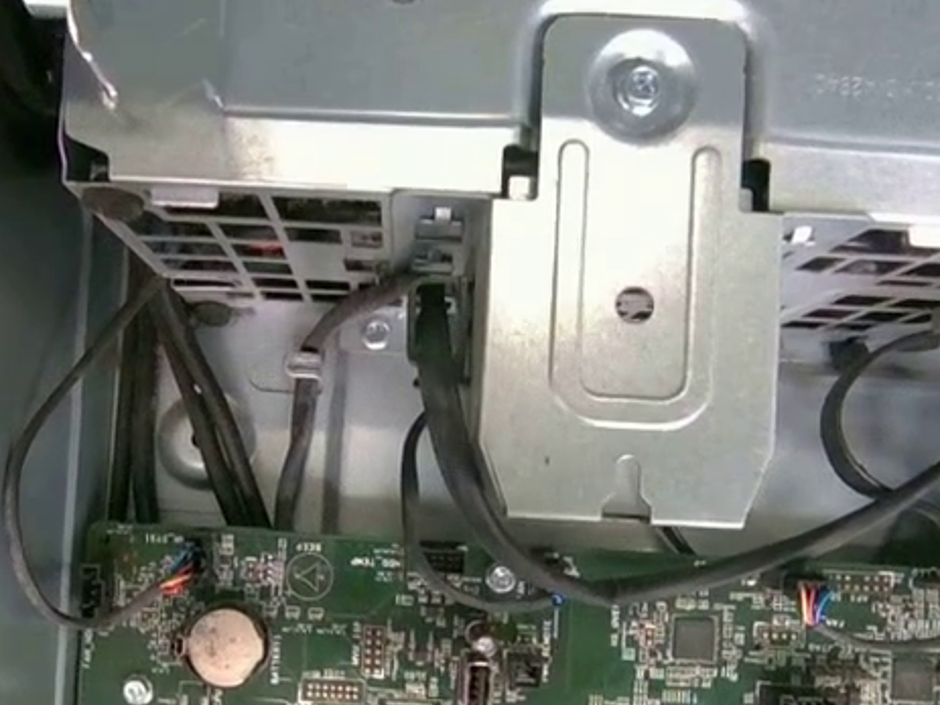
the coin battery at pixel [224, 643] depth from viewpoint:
207 millimeters
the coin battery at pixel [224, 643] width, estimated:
20 millimeters
